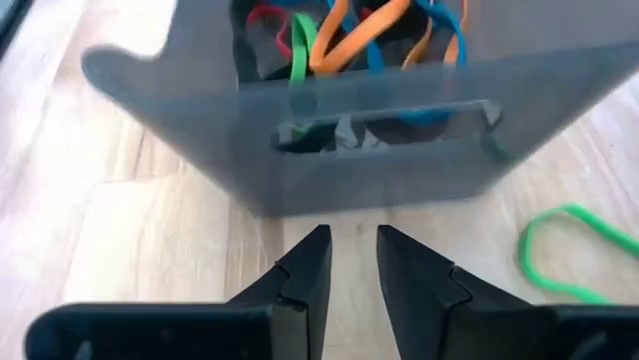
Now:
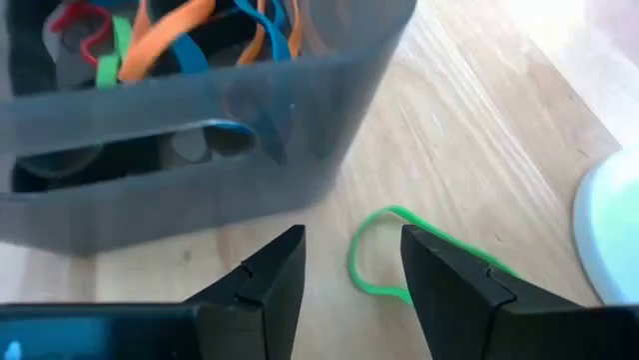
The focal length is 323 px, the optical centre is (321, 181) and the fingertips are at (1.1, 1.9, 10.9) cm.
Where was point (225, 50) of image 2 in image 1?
[386, 45]
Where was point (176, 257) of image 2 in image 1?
[350, 229]
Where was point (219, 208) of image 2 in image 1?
[390, 191]
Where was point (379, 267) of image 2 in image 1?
[551, 262]
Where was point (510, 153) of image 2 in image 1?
out of view
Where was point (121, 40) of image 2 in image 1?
[310, 35]
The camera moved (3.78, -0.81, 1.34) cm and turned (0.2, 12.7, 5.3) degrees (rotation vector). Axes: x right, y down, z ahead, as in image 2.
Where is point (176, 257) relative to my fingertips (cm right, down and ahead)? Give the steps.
In image 1: (350, 229)
Lens distortion: small
Corrected for the turn = (350, 229) rotated by (-0.2, -12.7, -5.3) degrees = (283, 231)
Parallax in x = 283 - 176 = 107 px
Pixels from centre = 283 - 321 = -38 px
Depth = (focal length · move right - pixels from centre · move ahead) / parallax = (323 · 3.78 - (-38) · 1.34) / 107 = (1220.94 - (-50.92)) / 107 = 1271.86 / 107 = 11.9 cm
Right of the camera = (x - centre x) · depth / focal length = (176 - 321) · 11.9 / 323 = -5.3 cm
Down from the camera = (y - centre y) · depth / focal length = (257 - 181) · 11.9 / 323 = 2.8 cm
Offset = (right, down, depth) - fingertips = (-5.3, 2.8, 11.9) - (1.1, 1.9, 10.9) = (-6.4, 0.9, 1.0) cm
Between the fingers? no
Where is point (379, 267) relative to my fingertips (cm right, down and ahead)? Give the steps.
In image 1: (551, 262)
Lens distortion: small
Corrected for the turn = (551, 262) rotated by (-0.2, -12.7, -5.3) degrees = (462, 238)
Parallax in x = 462 - 379 = 83 px
Pixels from centre = 462 - 321 = 141 px
Depth = (focal length · move right - pixels from centre · move ahead) / parallax = (323 · 3.78 - 141 · 1.34) / 83 = (1220.94 - 188.94) / 83 = 1032 / 83 = 12.4 cm
Right of the camera = (x - centre x) · depth / focal length = (379 - 321) · 12.4 / 323 = 2.2 cm
Down from the camera = (y - centre y) · depth / focal length = (267 - 181) · 12.4 / 323 = 3.3 cm
Offset = (right, down, depth) - fingertips = (2.2, 3.3, 12.4) - (1.1, 1.9, 10.9) = (1.1, 1.4, 1.5) cm
Between the fingers? no
